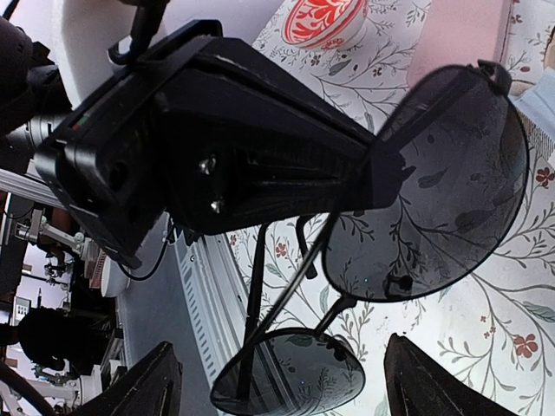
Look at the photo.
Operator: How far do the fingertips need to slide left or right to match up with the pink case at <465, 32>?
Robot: right: 5.4in
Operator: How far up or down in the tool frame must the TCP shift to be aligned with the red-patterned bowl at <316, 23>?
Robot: up: 6.2in
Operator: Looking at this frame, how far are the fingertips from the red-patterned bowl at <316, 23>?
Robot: 14.4in
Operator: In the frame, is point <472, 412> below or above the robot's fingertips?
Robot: below
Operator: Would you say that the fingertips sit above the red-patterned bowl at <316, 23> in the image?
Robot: no
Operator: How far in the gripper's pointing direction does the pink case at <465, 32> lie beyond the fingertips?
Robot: 5.5in
